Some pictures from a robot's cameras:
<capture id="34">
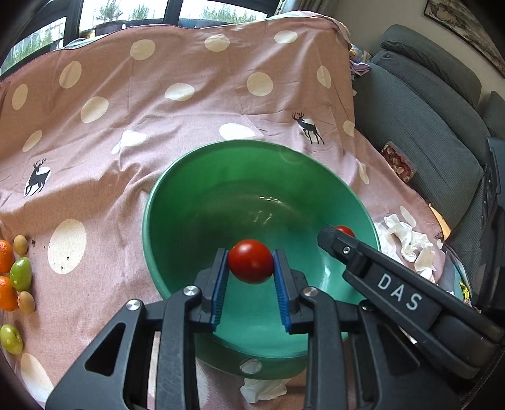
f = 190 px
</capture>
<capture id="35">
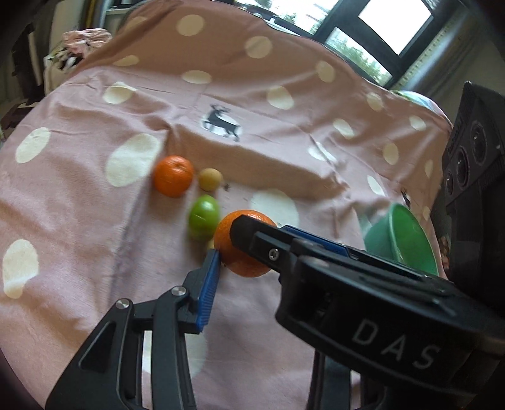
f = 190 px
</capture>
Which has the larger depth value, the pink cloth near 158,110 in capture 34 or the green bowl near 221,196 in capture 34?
It's the pink cloth.
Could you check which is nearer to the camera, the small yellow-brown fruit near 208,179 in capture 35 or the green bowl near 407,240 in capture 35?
The small yellow-brown fruit is closer.
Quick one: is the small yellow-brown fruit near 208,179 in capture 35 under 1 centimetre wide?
No.
